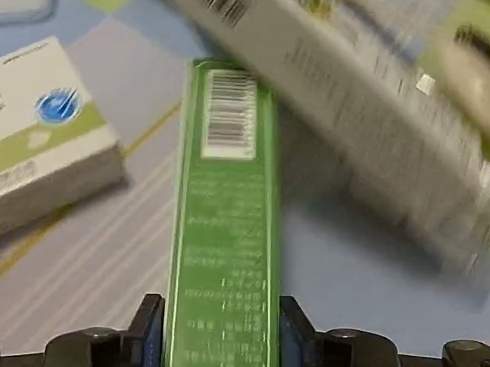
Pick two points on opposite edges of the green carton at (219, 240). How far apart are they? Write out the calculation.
Real size ≈ 2.8 cm
Opposite edges: (172, 240), (280, 240)
Size in pixels = 280 − 172 = 108 px
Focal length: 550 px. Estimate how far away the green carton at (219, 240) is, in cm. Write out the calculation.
Depth = focal length × real size / size in pixels = 550 × 2.8 / 108 = 14.3 cm
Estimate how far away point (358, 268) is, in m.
0.209
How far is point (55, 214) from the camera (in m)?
0.215
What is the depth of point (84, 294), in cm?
19.9
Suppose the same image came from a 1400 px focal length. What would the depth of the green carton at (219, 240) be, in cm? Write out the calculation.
Depth = focal length × real size / size in pixels = 1400 × 2.8 / 108 = 36.3 cm
